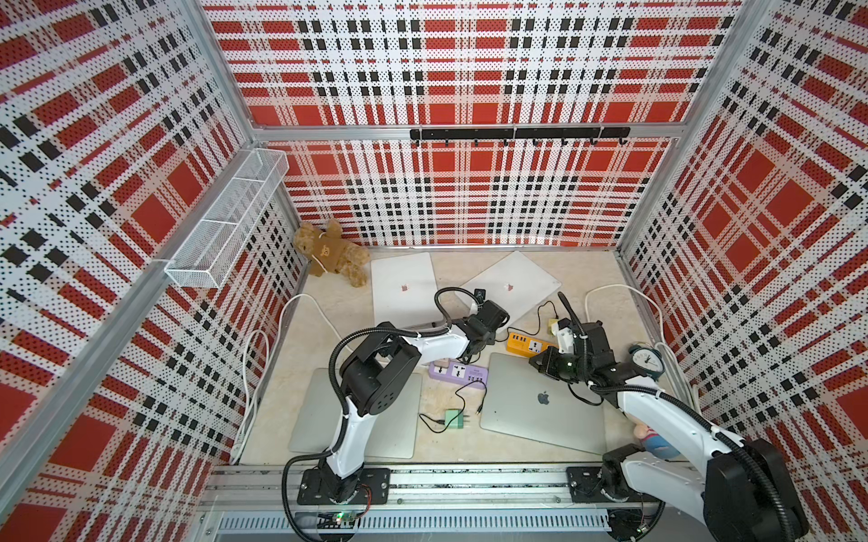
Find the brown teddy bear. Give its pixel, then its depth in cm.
(327, 249), 111.7 cm
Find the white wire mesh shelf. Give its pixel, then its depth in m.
(214, 244), 0.722 m
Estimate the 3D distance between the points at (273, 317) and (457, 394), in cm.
63.6
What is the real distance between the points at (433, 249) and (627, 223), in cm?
72.2
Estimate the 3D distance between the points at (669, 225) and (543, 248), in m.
0.430
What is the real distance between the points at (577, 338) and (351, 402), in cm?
45.9
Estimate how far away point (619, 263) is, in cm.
121.6
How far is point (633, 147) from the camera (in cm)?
97.4
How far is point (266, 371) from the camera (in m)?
0.969
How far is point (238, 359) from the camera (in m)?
0.878
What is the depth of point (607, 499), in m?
0.728
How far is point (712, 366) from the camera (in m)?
0.859
